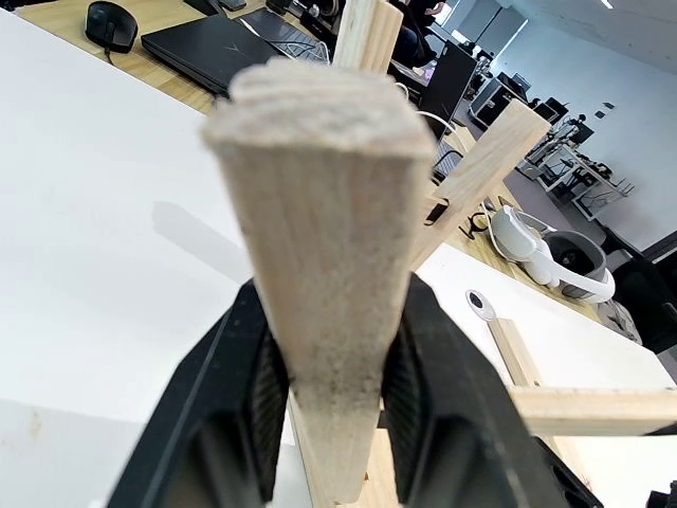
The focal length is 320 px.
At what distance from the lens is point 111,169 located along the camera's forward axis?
296mm

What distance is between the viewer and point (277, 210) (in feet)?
0.16

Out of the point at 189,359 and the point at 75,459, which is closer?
the point at 189,359

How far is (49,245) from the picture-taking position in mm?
227

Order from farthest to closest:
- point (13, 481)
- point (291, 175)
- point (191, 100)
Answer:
1. point (191, 100)
2. point (13, 481)
3. point (291, 175)

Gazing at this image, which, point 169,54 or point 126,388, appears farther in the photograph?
point 169,54

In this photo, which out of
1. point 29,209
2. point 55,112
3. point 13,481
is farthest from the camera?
point 55,112

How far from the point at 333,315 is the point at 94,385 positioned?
20.5cm

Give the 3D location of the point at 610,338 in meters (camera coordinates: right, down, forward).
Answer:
(0.573, 0.158, 0.669)

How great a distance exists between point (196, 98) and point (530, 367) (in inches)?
23.51

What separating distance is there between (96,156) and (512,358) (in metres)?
0.53

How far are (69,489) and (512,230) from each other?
2.493 feet

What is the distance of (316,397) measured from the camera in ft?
0.24

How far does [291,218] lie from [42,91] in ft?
1.38

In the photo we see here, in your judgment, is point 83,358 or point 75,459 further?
point 83,358

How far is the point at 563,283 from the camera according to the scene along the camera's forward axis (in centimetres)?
68.4

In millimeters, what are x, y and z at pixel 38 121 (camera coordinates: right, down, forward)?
(-271, -128, 288)

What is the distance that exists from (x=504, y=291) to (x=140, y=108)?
0.59m

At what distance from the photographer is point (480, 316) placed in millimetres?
463

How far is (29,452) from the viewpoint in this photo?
15.9cm

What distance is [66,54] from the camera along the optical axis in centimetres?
36.5

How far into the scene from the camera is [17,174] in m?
0.25

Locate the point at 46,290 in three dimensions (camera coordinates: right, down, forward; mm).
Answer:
(-189, 19, 209)
